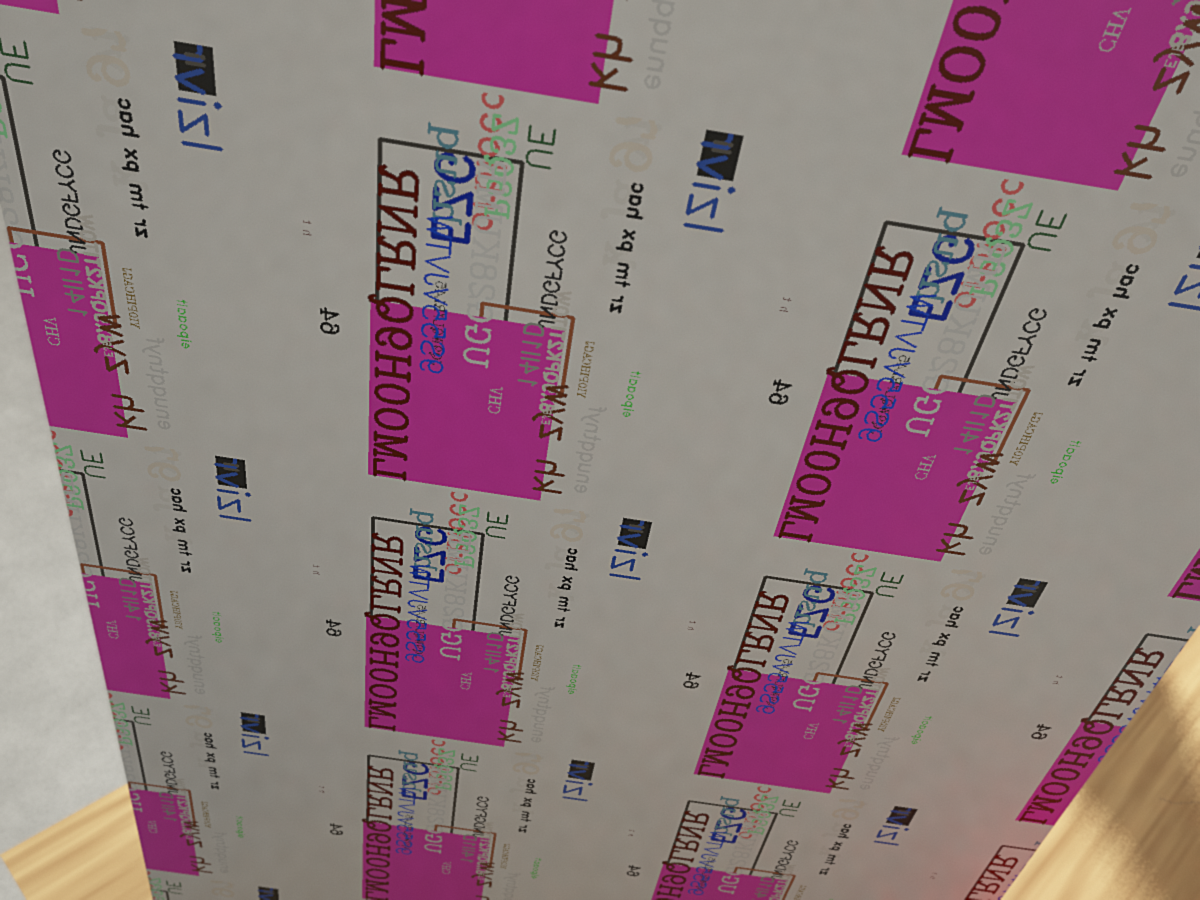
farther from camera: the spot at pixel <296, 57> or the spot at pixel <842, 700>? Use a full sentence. Between the spot at pixel <296, 57> and the spot at pixel <842, 700>, the object deeper in the scene is the spot at pixel <842, 700>.
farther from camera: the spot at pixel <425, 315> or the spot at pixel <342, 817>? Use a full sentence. Between the spot at pixel <425, 315> and the spot at pixel <342, 817>, the object deeper in the scene is the spot at pixel <342, 817>.
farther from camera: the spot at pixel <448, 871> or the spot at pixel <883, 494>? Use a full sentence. Between the spot at pixel <448, 871> and the spot at pixel <883, 494>, the object deeper in the scene is the spot at pixel <448, 871>.
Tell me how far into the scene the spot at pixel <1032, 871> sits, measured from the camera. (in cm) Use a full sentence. The spot at pixel <1032, 871> is at a depth of 33.8 cm.
